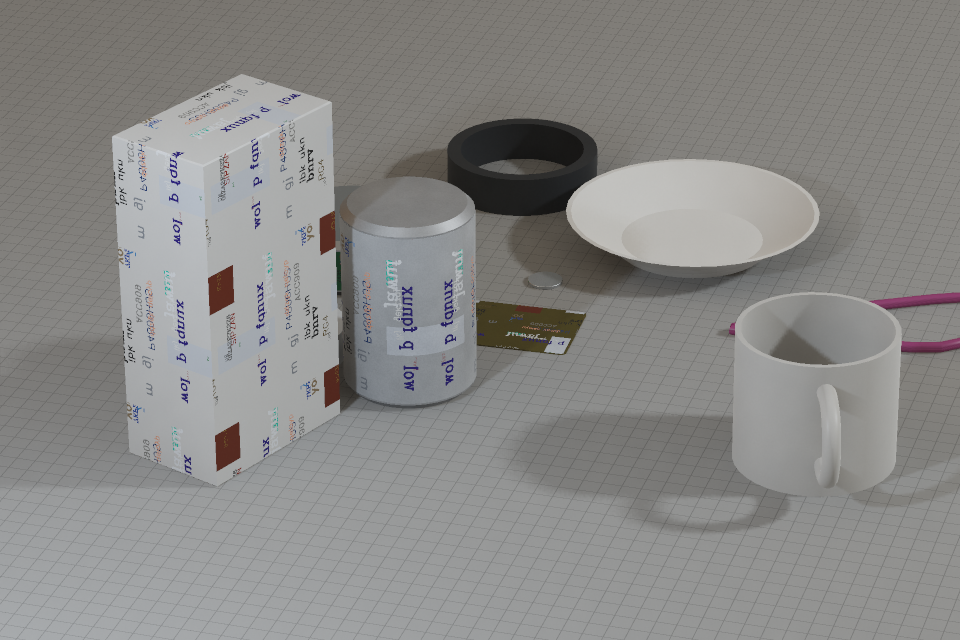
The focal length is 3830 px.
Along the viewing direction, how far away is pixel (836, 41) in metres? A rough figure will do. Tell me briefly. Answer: Estimated at 2.6 metres.
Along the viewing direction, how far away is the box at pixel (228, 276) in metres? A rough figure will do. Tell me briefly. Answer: Estimated at 2.0 metres.
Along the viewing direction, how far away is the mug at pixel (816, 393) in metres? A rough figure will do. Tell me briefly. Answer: Estimated at 2.0 metres.
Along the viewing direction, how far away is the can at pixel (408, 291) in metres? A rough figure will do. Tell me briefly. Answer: Estimated at 2.1 metres.
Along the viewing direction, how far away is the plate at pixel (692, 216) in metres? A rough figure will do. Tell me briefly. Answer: Estimated at 2.3 metres.
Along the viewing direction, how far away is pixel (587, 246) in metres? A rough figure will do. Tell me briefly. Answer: Estimated at 2.3 metres.
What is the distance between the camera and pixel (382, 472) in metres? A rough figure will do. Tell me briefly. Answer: It's roughly 2.0 metres from the lens.
